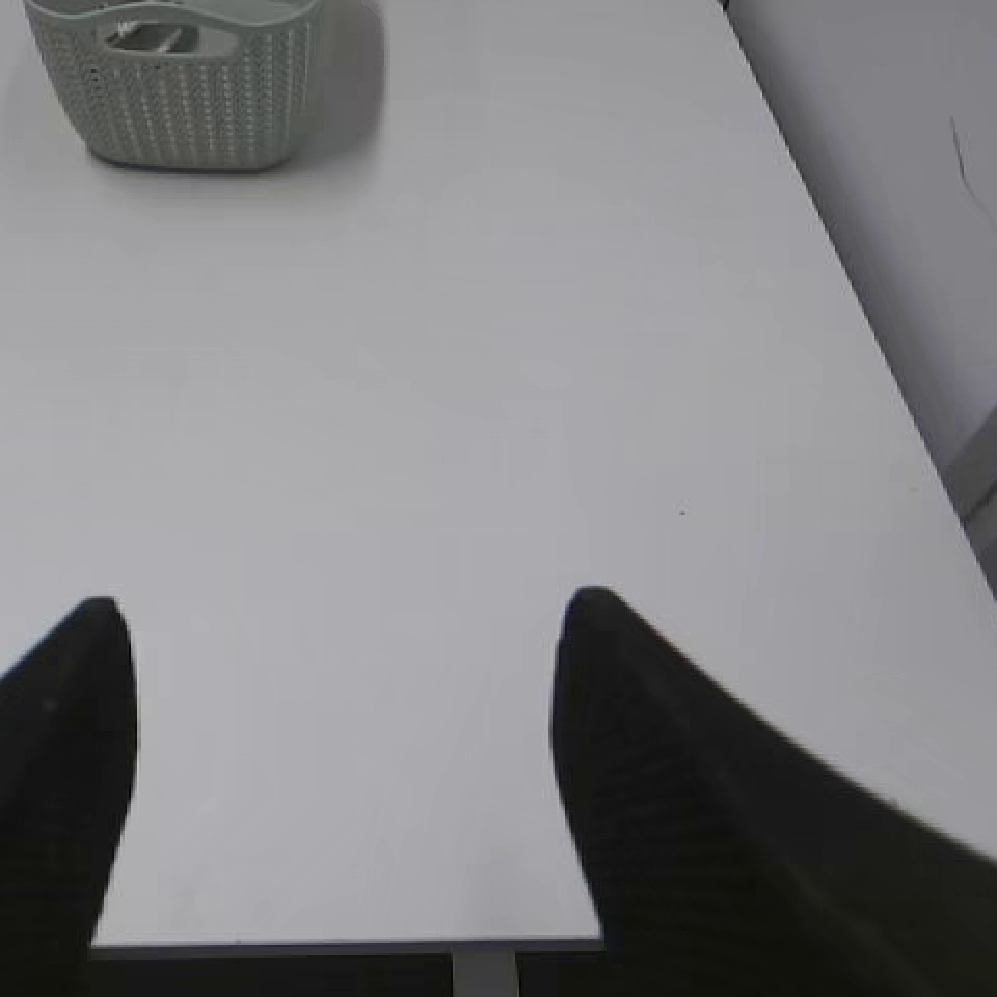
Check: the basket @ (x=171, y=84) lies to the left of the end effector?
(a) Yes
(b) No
a

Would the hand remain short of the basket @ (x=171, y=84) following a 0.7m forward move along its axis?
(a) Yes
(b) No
b

